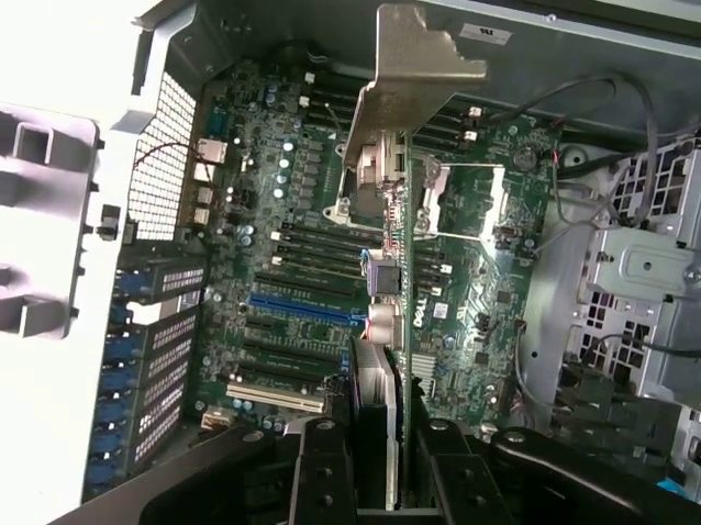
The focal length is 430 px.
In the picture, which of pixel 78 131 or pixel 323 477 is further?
pixel 78 131

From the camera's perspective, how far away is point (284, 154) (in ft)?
1.25

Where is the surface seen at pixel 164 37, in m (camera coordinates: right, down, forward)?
(-0.106, -0.127, 0.244)

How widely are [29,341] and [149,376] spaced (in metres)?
0.20

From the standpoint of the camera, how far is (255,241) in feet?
1.26

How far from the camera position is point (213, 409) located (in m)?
0.38

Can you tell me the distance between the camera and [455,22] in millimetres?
267

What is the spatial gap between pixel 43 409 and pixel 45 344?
6.3 cm

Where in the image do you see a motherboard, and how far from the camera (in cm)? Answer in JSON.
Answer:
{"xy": [274, 253], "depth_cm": 37.6}

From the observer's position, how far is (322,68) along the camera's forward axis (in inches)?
14.61

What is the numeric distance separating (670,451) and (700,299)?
0.12 meters

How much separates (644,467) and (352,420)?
1.021ft

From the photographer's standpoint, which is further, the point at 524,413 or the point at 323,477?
the point at 524,413

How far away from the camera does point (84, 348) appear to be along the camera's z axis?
235mm

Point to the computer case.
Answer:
[169,152]

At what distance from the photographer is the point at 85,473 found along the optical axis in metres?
0.24

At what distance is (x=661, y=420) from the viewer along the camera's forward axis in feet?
1.03

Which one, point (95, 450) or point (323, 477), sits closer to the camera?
point (323, 477)

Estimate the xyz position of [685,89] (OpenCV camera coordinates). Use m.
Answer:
(0.226, -0.117, 0.291)
